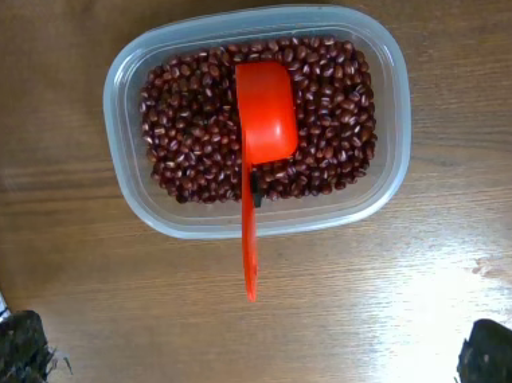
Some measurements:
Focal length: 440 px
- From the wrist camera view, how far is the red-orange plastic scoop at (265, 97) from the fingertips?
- Around 158 millimetres to the red-orange plastic scoop at (265, 97).
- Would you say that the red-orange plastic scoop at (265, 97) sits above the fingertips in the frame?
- Yes.
